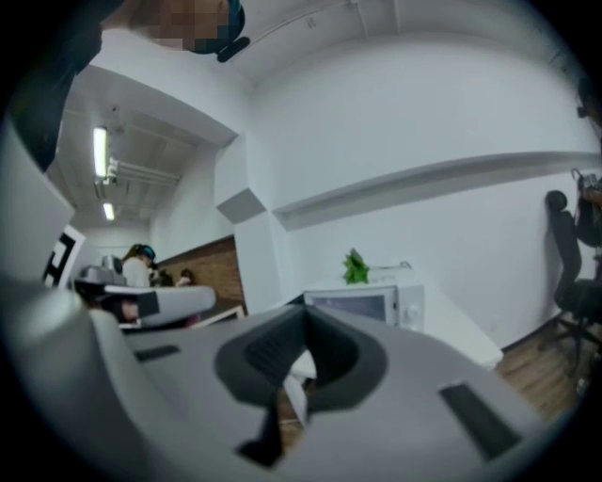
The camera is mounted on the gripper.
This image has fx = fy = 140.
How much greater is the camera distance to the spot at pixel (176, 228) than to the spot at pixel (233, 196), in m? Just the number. 1.203
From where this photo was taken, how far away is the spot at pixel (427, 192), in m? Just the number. 0.666
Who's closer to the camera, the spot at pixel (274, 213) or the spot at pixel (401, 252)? spot at pixel (401, 252)
